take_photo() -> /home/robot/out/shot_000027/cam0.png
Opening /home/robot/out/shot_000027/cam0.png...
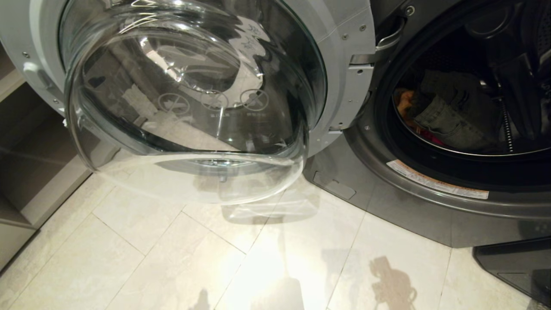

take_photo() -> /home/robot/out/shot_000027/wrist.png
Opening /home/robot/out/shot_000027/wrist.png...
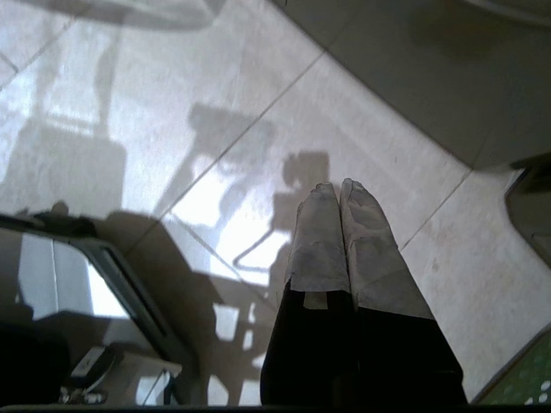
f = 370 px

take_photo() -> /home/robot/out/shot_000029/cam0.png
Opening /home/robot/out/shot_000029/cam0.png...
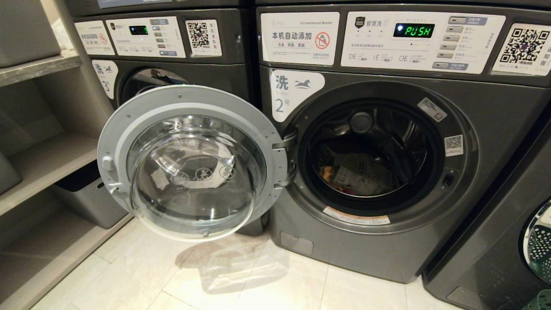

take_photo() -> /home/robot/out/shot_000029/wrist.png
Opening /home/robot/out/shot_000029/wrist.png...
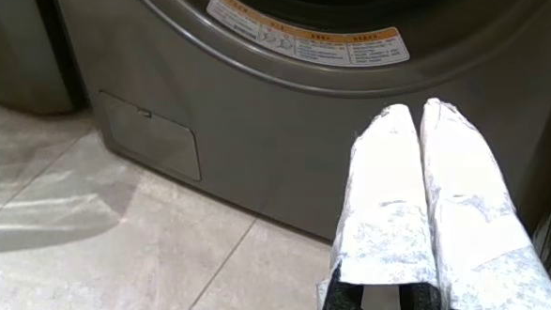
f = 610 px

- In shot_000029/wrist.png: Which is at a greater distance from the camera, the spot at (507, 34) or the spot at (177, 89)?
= spot at (177, 89)
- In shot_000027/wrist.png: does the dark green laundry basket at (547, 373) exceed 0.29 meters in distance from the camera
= Yes
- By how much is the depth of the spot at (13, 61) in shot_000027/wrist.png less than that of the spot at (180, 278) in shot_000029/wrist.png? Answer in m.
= 0.212
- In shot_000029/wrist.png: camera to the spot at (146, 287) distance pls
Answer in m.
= 0.856
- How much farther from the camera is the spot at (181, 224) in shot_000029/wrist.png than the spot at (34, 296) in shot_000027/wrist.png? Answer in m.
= 0.514
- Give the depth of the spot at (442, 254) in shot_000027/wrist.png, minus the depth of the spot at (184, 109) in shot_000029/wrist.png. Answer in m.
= -0.202
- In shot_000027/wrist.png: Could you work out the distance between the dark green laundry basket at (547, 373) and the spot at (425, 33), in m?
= 0.545
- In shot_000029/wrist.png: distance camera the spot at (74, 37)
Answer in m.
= 0.846
